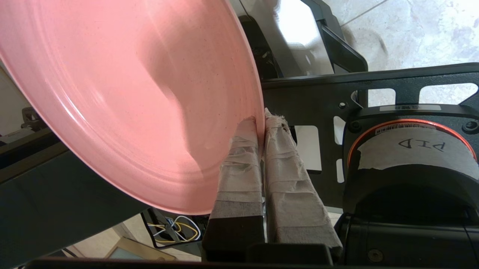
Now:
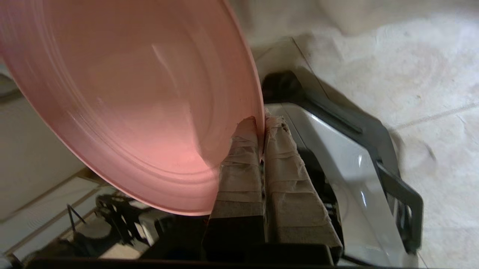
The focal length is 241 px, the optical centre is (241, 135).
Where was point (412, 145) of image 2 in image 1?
[363, 40]
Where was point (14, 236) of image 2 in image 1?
out of view
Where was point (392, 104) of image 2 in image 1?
out of view
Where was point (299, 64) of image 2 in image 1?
out of view
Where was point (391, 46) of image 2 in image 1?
out of view
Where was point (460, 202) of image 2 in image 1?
hidden
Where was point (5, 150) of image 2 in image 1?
out of view
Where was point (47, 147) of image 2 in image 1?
out of view
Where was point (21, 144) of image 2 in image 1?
out of view
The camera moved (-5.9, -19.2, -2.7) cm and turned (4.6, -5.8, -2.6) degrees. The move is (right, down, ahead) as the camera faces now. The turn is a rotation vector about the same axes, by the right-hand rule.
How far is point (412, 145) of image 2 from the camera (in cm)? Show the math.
In image 1: (363, 40)
Lens distortion: small
With the camera's turn undone = (363, 40) rotated by (-4.6, 5.8, 2.6) degrees = (395, 63)
Shift in y = 63 - 145 = -82 px
Pixels from centre = 63 - 135 = -72 px
Depth = (focal length × move down - pixels from centre × move ahead) / shift = (241 × (-19.2) - (-72) × (-2.7)) / (-82) = (-4627.2 - 194.4) / (-82) = -4821.6 / (-82) = 58.8 cm
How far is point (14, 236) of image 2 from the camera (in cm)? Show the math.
In image 1: out of view, so can't triangulate
Depth by eye ≈ 124.2 cm
